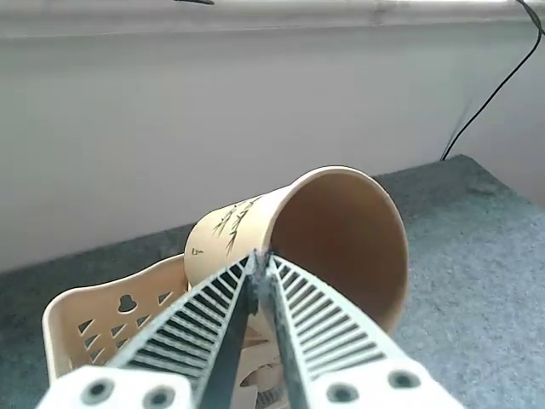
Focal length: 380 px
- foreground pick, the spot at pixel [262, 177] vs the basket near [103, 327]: the basket near [103, 327]
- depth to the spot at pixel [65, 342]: 21.1 centimetres
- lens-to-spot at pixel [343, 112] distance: 50.2 centimetres
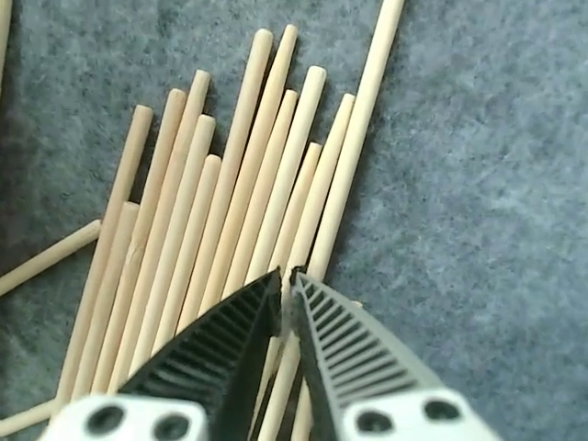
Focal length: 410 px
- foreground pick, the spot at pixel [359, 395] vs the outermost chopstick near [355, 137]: the spot at pixel [359, 395]
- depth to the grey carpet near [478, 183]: 12.3 centimetres
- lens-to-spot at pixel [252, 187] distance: 13.0 centimetres
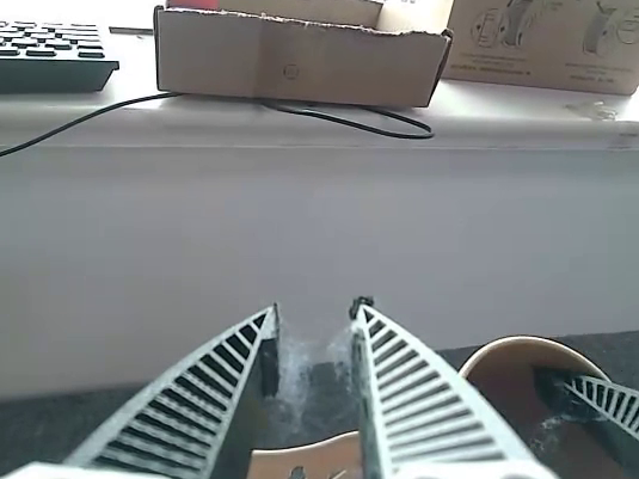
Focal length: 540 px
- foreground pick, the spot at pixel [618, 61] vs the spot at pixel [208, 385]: the spot at pixel [208, 385]
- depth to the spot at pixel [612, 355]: 60.2 centimetres
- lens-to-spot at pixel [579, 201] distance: 50.9 centimetres
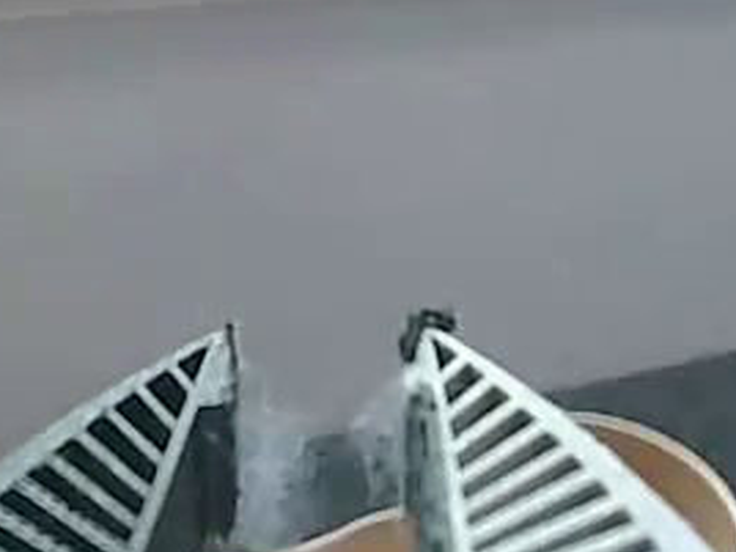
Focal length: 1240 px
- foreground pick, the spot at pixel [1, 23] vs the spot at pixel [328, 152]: the spot at pixel [1, 23]
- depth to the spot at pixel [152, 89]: 46.2 centimetres
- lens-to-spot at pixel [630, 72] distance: 53.6 centimetres
